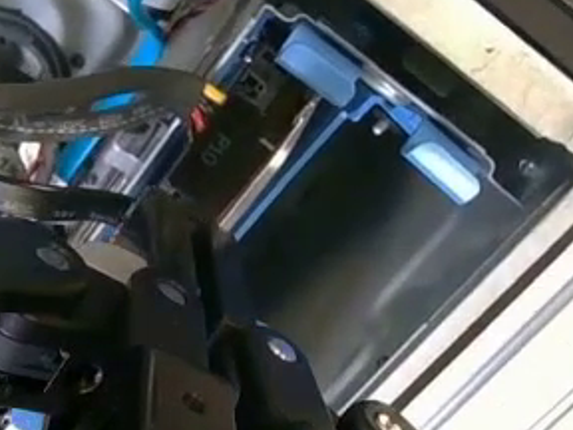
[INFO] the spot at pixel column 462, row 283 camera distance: 18 cm
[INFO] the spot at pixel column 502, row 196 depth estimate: 18 cm
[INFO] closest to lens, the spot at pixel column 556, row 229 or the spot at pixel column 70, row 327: the spot at pixel column 70, row 327
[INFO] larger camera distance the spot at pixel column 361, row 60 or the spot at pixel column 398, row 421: the spot at pixel column 361, row 60
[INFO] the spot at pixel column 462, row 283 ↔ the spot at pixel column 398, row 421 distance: 6 cm
